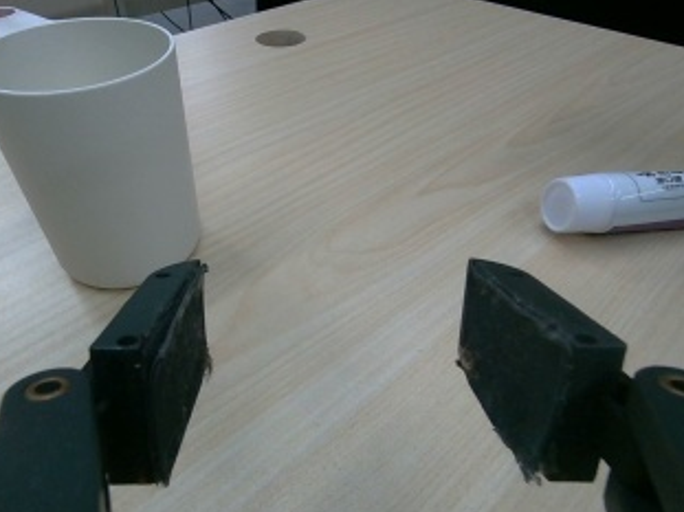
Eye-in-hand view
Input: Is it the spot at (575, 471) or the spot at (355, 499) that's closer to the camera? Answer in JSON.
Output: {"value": "spot at (575, 471)"}
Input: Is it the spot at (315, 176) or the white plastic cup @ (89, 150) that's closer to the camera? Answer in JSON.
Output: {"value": "white plastic cup @ (89, 150)"}
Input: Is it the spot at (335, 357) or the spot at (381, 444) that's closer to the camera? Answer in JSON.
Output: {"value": "spot at (381, 444)"}
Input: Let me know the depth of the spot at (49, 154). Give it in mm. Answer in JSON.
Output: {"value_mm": 158}
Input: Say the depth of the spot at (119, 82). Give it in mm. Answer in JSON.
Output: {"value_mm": 151}
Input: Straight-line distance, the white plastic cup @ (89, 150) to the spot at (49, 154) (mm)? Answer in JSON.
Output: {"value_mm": 14}
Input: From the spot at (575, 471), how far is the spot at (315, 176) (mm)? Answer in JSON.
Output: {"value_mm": 232}
